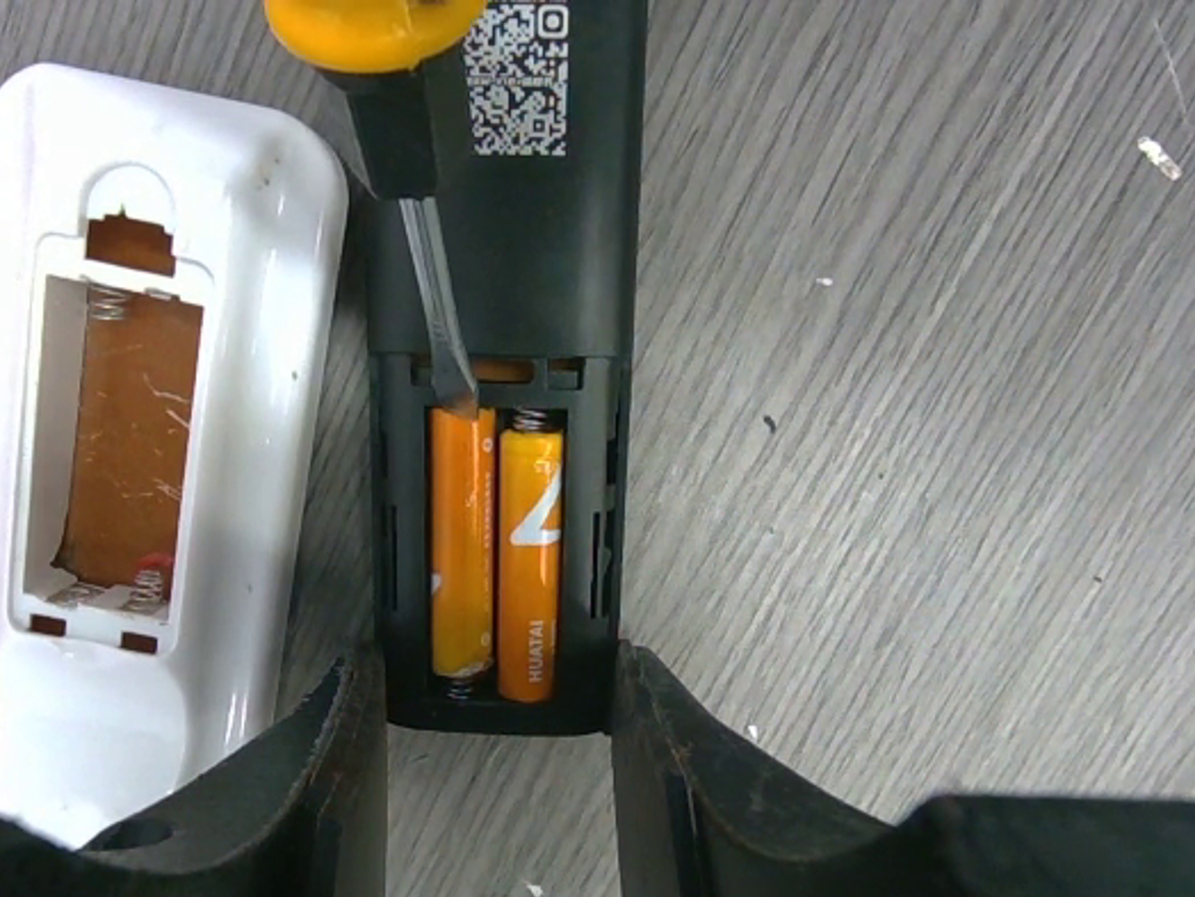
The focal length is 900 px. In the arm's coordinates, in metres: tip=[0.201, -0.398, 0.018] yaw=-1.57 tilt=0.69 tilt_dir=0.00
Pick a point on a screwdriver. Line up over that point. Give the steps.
Screwdriver: pixel (391, 51)
Where the gripper would land: (506, 662)
Gap right in the picture ≈ -0.009 m
Gap up in the picture ≈ 0.073 m
Picture right, in the arm's axes = (cos(yaw), sin(yaw)) = (cos(-1.57), sin(-1.57)) = (0.001, -1.000)
Picture up, in the arm's axes = (-sin(yaw), cos(yaw)) = (1.000, 0.001)
Move = gap right × picture right + gap up × picture up = -0.009 × (0.001, -1.000) + 0.073 × (1.000, 0.001) = (0.073, 0.009) m
Target = tip + move = (0.201, -0.398) + (0.073, 0.009) = (0.274, -0.389) m
Distance to move = √(0.073² + 0.009²) = 0.074 m
Lined up already (within 0.02 m)? 0.074 ≥ 0.02, so no
